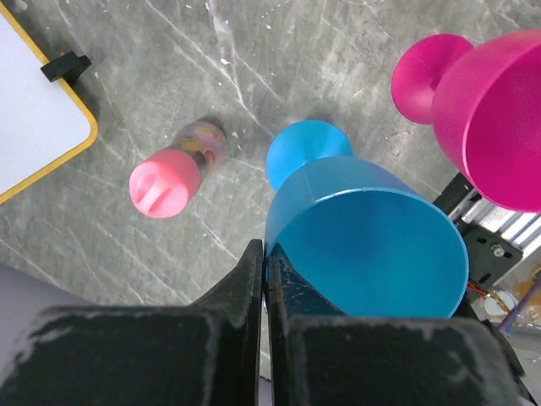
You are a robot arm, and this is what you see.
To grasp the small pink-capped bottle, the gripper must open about 37 millimetres.
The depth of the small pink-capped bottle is 215 millimetres.
